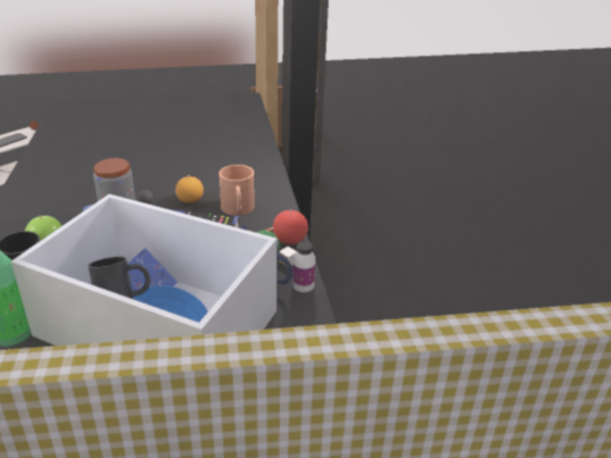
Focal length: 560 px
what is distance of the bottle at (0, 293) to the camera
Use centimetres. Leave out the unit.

93.1

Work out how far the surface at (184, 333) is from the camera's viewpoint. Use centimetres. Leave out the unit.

83.0

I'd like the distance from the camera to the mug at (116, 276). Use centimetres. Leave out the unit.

92.7

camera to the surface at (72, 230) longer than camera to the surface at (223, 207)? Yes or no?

no

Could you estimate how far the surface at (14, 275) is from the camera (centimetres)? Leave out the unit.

94.6

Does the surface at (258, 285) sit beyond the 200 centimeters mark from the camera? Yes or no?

no

